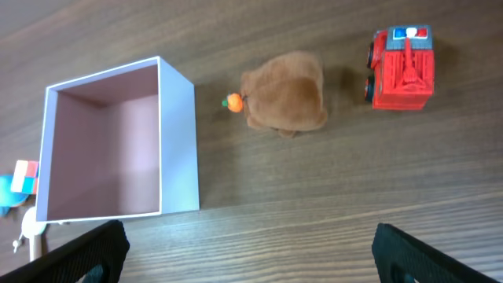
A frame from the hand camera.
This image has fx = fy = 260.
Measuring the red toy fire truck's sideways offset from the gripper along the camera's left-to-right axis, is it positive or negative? positive
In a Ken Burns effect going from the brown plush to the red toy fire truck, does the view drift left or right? right
